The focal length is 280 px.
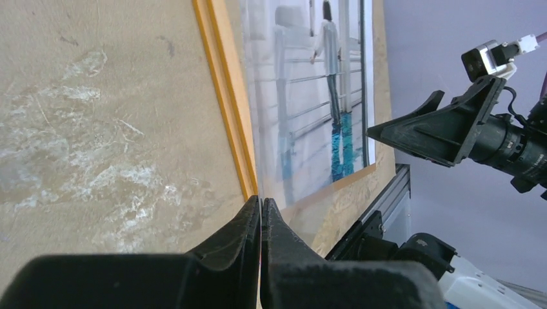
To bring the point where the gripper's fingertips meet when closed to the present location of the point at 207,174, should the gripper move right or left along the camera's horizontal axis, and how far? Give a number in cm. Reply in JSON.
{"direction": "left", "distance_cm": 6.0}

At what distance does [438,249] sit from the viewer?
17.38 inches

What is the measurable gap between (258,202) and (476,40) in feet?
1.974

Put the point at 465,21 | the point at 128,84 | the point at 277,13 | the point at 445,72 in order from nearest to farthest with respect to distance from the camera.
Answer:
1. the point at 128,84
2. the point at 277,13
3. the point at 465,21
4. the point at 445,72

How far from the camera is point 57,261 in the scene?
0.033m

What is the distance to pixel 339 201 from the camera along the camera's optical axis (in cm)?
46.0

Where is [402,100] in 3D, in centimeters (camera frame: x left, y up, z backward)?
(-29.6, 13.4, -65.7)

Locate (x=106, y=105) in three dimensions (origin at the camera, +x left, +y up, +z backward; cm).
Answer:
(12.4, 3.8, -19.9)

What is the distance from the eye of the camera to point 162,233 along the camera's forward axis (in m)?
0.237

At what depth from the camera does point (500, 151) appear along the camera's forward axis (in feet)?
1.045

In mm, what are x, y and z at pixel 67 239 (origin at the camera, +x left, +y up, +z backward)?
(144, -57, -187)

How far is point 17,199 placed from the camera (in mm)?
167

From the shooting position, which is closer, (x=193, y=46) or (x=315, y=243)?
(x=193, y=46)

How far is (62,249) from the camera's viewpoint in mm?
185

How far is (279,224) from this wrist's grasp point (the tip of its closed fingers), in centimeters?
4.7

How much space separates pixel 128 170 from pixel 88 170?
2.6 cm

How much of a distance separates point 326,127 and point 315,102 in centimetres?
4.5

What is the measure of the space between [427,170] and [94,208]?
69.9 cm

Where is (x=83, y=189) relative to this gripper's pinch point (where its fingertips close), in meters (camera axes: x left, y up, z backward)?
(0.128, 0.001, -0.044)

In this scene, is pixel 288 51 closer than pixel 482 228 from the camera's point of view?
Yes

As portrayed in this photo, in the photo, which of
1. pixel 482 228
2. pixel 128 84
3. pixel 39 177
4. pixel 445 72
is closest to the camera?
pixel 39 177

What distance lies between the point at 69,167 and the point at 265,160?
0.608 feet

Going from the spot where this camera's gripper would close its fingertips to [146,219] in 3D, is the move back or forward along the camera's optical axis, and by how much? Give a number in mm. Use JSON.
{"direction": "forward", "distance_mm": 78}

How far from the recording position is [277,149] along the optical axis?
335 mm

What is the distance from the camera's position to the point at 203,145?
26.1 centimetres

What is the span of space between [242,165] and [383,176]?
0.406 meters

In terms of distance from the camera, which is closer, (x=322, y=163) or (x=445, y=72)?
(x=322, y=163)
